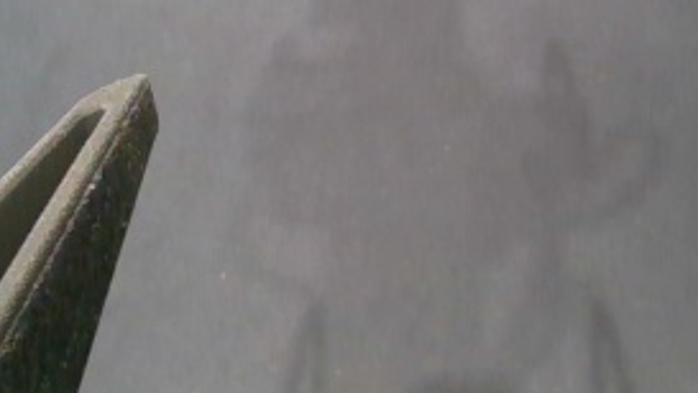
est. distance the point at (108, 59) to the point at (515, 297) (mm) = 194
the point at (108, 59) observed depth (mm) = 354
distance camera to the point at (295, 149) (mm) = 339
the point at (379, 185) camera distance (mm) = 333
distance between the point at (379, 185) and the point at (295, 149) (mm) = 38
depth at the point at (515, 297) (mm) = 320
the point at (609, 363) range from camera (mm) = 312
depth at the point at (310, 21) (mm) = 347
